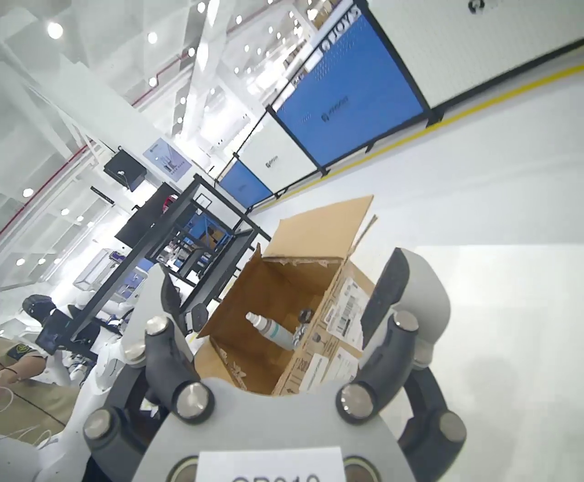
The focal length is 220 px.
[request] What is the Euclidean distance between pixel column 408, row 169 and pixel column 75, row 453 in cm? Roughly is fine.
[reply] 224
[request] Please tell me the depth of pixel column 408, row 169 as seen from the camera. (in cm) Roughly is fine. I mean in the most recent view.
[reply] 176
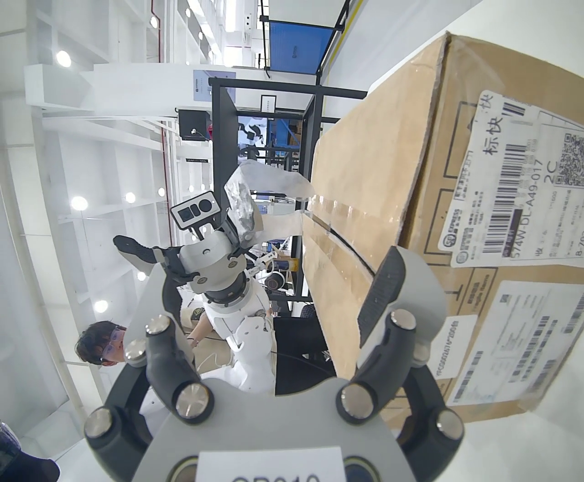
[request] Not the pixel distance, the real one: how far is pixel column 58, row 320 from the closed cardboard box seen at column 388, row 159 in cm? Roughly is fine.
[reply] 443
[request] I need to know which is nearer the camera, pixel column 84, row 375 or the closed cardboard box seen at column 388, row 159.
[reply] closed cardboard box seen at column 388, row 159
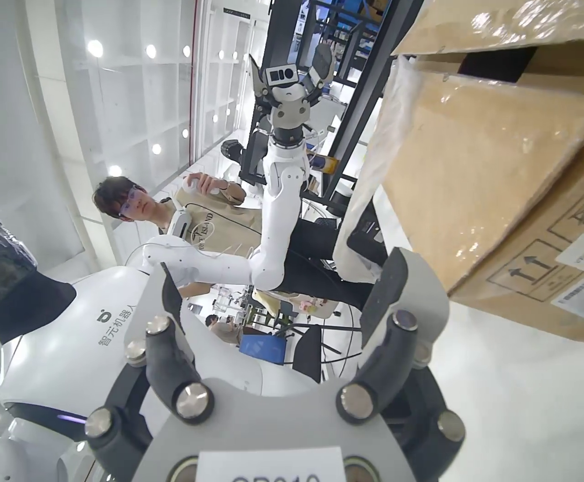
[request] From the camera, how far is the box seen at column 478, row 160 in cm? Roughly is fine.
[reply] 12
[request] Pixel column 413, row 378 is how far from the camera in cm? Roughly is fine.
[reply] 7
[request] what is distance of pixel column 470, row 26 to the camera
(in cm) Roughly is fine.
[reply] 14
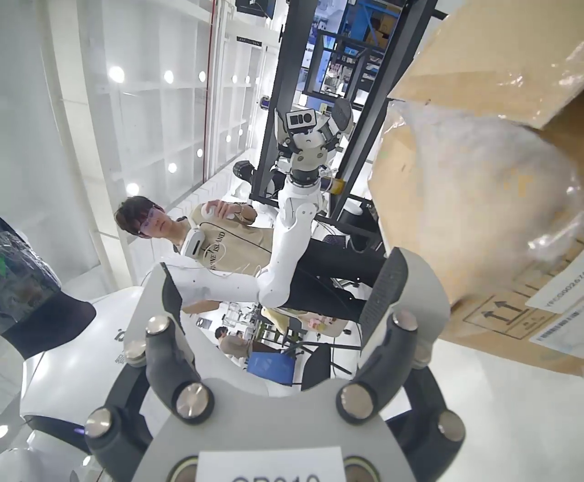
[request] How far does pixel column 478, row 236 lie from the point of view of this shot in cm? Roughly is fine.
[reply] 12
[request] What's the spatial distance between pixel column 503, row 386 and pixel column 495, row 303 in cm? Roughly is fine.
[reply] 20
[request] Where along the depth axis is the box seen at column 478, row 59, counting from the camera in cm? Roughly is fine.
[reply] 15
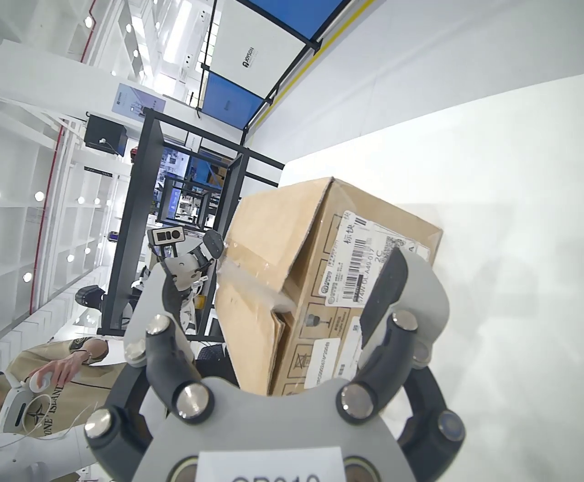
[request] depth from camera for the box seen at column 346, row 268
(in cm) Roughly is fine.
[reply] 20
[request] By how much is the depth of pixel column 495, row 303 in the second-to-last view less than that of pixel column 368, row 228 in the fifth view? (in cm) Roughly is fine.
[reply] 8
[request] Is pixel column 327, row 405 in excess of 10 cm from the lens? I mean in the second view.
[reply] No.
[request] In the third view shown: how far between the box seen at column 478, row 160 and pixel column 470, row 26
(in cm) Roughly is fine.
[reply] 12
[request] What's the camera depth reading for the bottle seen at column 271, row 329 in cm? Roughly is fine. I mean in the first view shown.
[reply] 40
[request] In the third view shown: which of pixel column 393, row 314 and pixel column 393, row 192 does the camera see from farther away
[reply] pixel column 393, row 192
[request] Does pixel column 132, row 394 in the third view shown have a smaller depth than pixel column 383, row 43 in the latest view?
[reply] Yes.
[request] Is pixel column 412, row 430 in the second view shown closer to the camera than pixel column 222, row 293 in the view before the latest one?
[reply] Yes.
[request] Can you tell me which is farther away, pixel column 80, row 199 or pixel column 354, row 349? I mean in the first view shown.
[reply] pixel column 80, row 199
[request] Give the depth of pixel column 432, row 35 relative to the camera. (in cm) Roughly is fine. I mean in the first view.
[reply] 142
